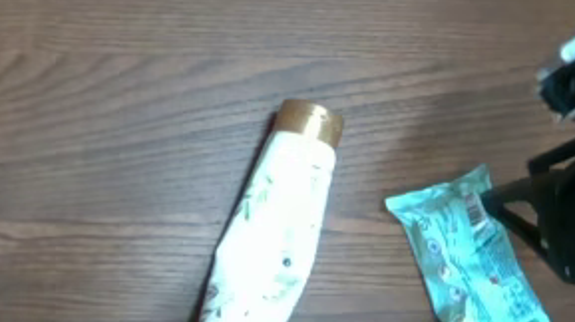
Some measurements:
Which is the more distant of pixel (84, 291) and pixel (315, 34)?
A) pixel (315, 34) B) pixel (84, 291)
A)
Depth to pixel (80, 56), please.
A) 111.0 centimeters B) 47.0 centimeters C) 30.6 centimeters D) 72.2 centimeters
B)
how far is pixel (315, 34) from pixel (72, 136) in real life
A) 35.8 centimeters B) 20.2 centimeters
B)
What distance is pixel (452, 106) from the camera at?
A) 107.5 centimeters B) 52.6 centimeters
B)
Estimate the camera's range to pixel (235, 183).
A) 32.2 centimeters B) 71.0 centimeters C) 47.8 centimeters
C)
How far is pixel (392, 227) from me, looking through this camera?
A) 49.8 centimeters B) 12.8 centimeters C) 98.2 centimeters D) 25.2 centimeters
A)
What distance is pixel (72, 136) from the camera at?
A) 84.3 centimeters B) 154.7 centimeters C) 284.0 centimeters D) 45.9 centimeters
D)
